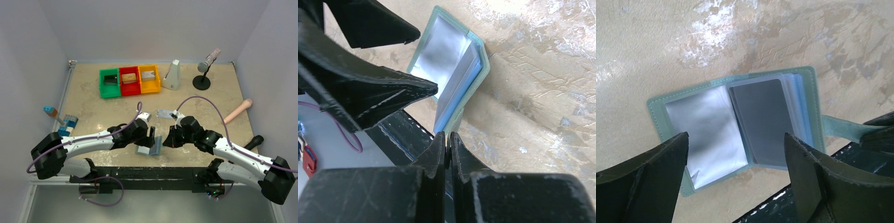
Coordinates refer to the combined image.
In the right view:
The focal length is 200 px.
Q1. Should the hand be moved left or right to match up with the card holder at pixel (660, 114)?
A1. Left

Q2. Is the dark grey card at pixel (763, 123) less than 7 centimetres from where the fingers end?
A2. Yes

Q3. For this image, determine the depth of the card holder at pixel (660, 114).
A3. Approx. 17.5 centimetres

